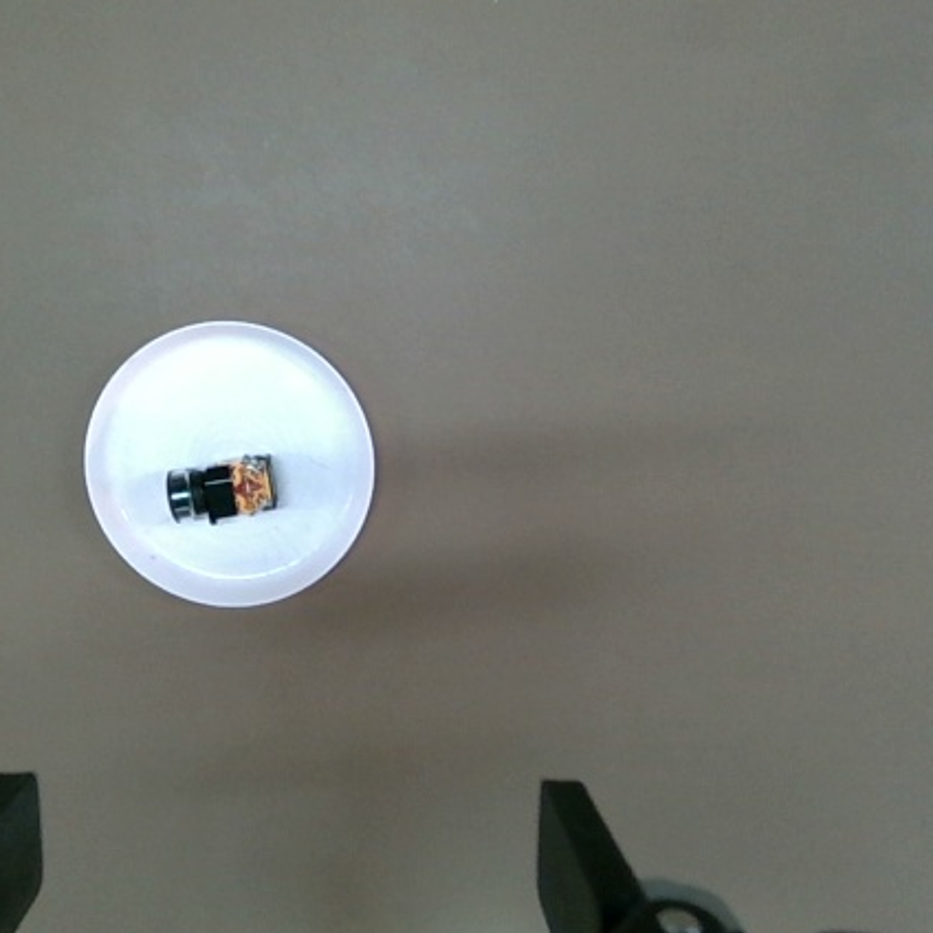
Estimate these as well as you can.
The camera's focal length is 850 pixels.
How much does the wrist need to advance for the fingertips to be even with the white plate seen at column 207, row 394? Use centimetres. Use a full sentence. The along-axis distance from the fingertips to the white plate seen at column 207, row 394 works out to 39.2 cm.
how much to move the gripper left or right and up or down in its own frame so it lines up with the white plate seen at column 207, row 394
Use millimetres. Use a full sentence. The in-plane displacement from the gripper axis to the white plate seen at column 207, row 394 amounts to 78 mm to the left and 77 mm up.
